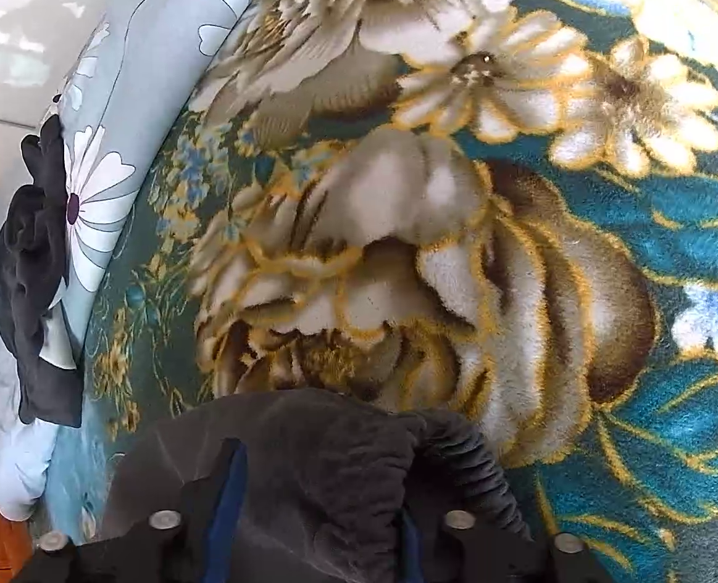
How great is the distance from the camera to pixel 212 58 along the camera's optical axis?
26.7 centimetres

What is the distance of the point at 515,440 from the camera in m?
0.12

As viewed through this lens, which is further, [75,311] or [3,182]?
[3,182]

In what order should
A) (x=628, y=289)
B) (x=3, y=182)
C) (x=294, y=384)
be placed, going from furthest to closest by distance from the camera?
(x=3, y=182), (x=294, y=384), (x=628, y=289)

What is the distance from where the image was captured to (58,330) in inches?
12.44

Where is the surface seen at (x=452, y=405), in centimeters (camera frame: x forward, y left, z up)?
(13.0, -3.5, -4.0)

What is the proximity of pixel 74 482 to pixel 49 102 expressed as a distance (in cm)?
132.2

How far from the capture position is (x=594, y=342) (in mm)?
107

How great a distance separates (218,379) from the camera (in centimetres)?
20.4

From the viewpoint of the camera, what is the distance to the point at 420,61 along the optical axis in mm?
159

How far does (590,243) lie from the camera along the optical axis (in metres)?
0.11

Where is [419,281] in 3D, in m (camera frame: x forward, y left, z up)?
(0.146, -0.023, 0.004)

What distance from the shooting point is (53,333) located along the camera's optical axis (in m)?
0.31

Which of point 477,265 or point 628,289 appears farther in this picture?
point 477,265

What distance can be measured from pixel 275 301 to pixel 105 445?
288mm

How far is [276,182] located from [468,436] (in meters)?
0.16

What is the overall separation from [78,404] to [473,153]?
1.554 ft

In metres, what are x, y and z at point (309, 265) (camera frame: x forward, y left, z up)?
(0.178, 0.023, 0.012)

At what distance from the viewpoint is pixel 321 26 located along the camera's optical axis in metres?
0.20

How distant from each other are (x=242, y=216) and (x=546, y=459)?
0.20m

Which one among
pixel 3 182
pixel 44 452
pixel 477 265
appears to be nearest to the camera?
pixel 477 265

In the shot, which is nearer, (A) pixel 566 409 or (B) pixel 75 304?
(A) pixel 566 409

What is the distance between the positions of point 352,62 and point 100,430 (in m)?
0.41
